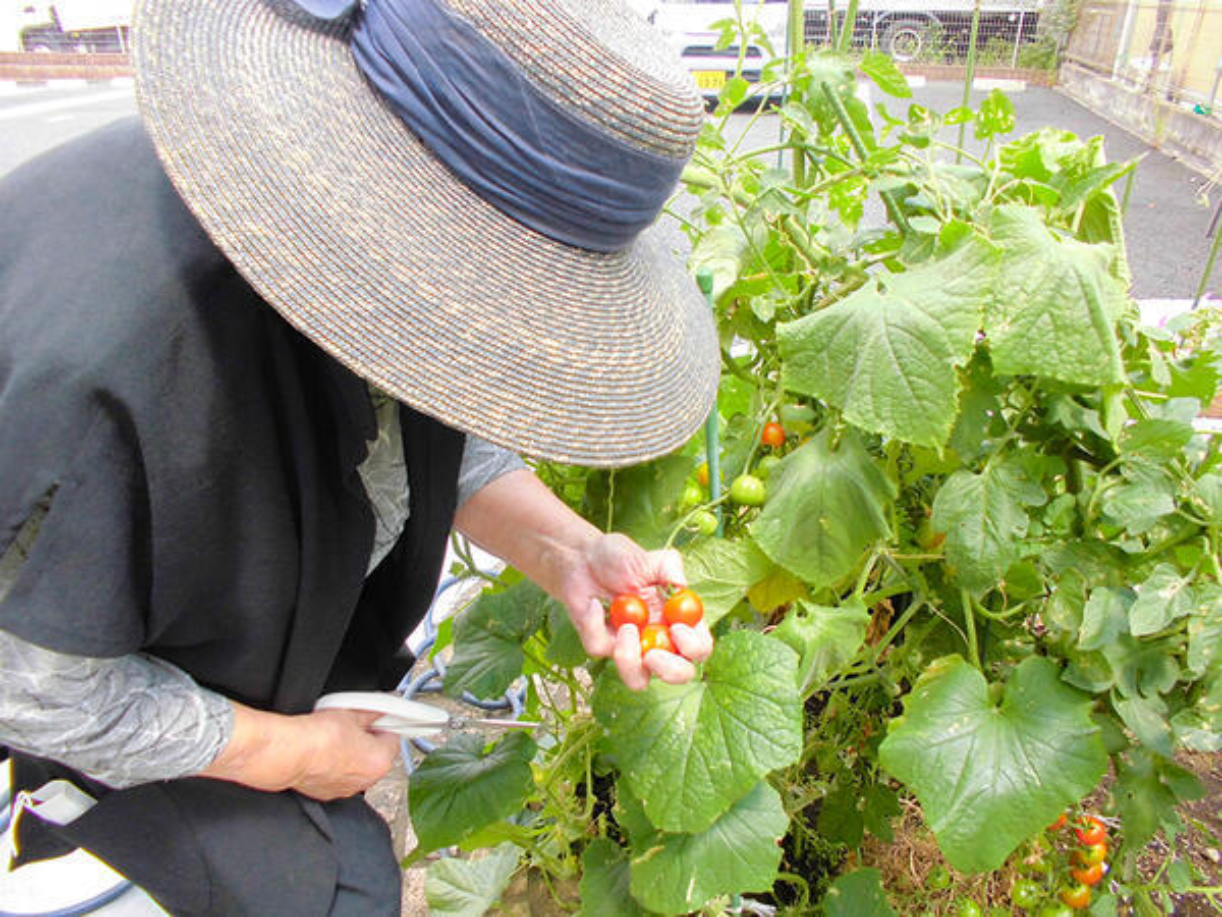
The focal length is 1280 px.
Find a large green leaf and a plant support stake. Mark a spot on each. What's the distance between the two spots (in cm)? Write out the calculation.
Large green leaf: pixel (992, 757), depth ≈ 101.1 cm
Plant support stake: pixel (711, 418), depth ≈ 105.5 cm
Difference in the image plane ≈ 34.5 cm
Depth difference = 105.5 - 101.1 = 4.4 cm
Total distance = sqrt(difference in the image plane^2 + depth difference^2) = sqrt(34.5^2 + 4.4^2) = 34.8 cm
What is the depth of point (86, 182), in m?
0.875
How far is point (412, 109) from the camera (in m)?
0.840
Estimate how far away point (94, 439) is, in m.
0.821
